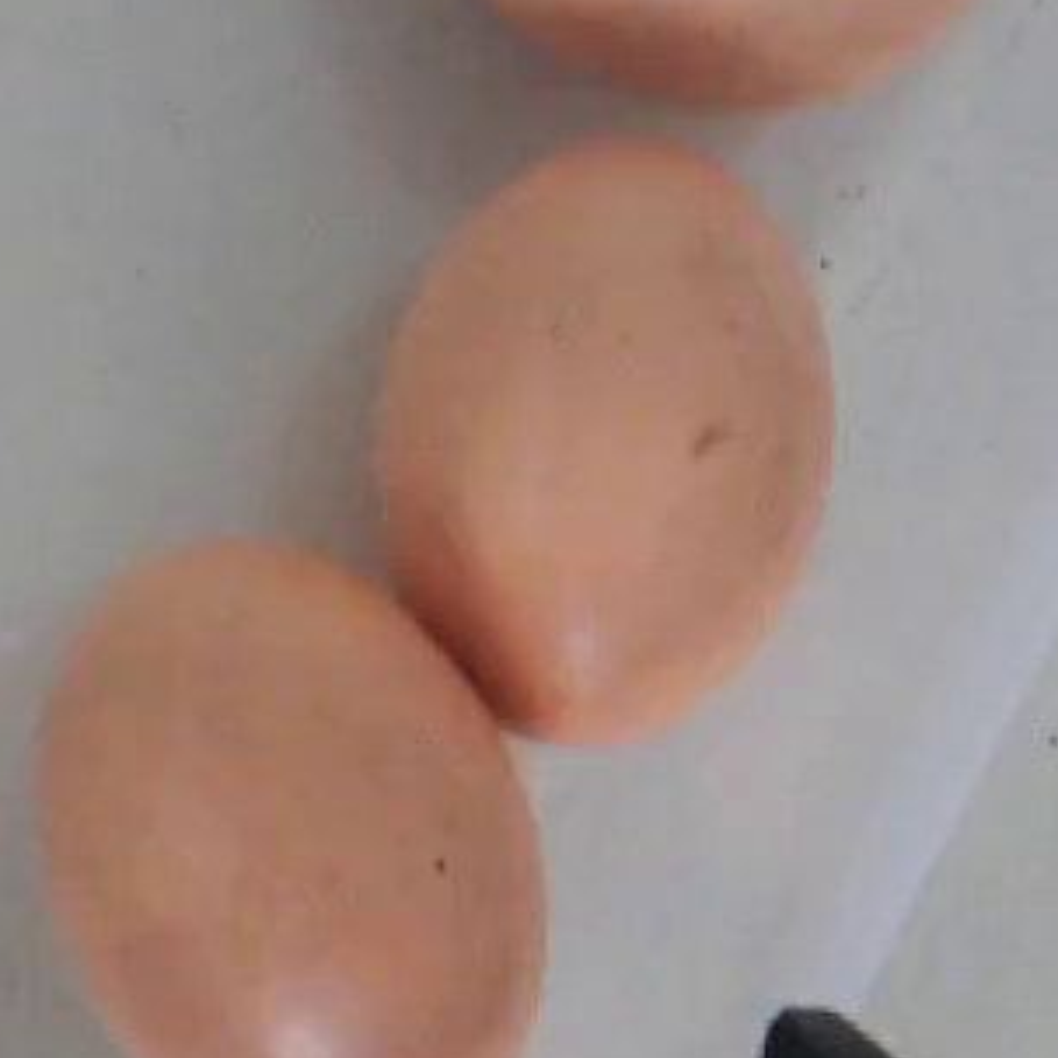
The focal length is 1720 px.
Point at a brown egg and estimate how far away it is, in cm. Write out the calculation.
Location: (609, 420)
Endpoints: (408, 602), (804, 280)
Apparent size = √((804 - 408)² + (602 - 280)²) = 510 px
Physical size ≈ 4.5 cm
Distance = focal length × physical size / apparent size = 1720 × 4.5 / 510 = 15.2 cm
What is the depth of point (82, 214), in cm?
17.9
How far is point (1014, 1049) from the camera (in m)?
0.203
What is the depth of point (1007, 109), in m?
0.212
